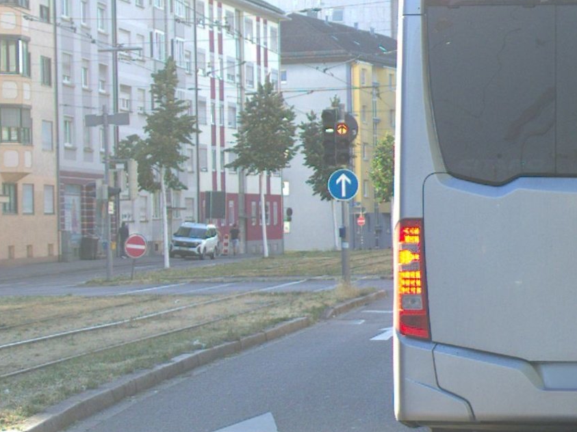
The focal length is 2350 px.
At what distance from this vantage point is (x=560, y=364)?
12851 mm

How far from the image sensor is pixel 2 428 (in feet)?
54.4

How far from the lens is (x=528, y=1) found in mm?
12882

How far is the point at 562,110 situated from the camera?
12.9 metres

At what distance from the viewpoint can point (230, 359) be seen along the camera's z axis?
2571cm

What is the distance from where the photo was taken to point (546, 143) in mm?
12868

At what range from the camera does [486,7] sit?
1289 cm

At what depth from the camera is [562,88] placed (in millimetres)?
12821

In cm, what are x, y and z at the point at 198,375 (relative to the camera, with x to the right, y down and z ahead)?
(-90, 159, 2361)

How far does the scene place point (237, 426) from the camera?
18.1m
